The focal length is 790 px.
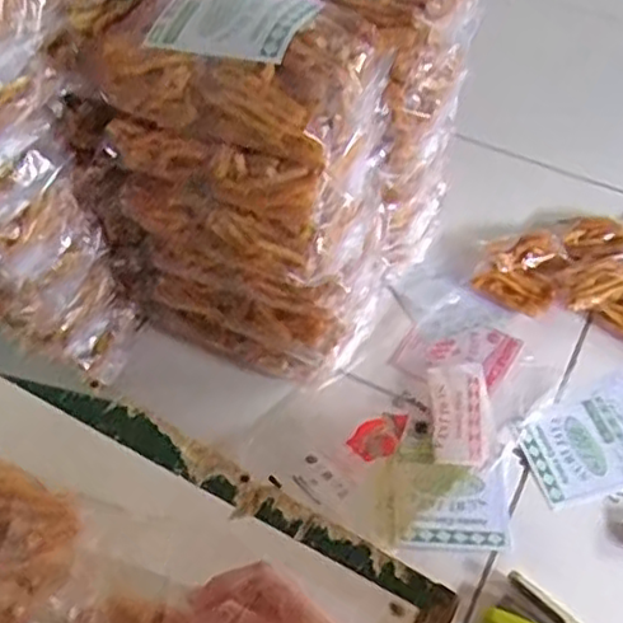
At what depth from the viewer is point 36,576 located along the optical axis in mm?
415

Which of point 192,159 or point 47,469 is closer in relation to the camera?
point 47,469

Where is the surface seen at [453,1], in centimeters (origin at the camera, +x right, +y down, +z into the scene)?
(11.0, -24.0, 60.5)

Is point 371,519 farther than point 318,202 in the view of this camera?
Yes

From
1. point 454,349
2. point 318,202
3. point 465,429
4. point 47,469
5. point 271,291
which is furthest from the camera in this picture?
point 454,349

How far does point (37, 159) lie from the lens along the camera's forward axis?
1.845 ft

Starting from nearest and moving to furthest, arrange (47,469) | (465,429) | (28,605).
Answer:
1. (28,605)
2. (47,469)
3. (465,429)

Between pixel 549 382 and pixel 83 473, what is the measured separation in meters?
0.449

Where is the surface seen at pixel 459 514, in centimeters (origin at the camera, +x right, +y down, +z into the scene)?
(12.5, 17.1, 66.5)

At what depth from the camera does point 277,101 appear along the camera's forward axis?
50.8cm

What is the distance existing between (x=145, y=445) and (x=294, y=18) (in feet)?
0.991

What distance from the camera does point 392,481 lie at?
670mm

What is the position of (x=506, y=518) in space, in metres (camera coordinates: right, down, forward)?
(0.166, 0.175, 0.667)

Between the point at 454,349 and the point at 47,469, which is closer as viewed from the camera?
the point at 47,469

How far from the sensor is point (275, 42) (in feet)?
1.695

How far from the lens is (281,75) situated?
51.2cm

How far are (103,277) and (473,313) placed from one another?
14.44 inches

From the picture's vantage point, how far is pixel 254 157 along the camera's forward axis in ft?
1.801

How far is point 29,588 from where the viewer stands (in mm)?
411

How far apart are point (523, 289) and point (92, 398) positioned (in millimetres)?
463

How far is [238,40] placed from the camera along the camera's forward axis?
0.525 m

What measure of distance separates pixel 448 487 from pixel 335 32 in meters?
0.383

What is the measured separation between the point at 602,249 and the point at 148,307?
48.6 cm
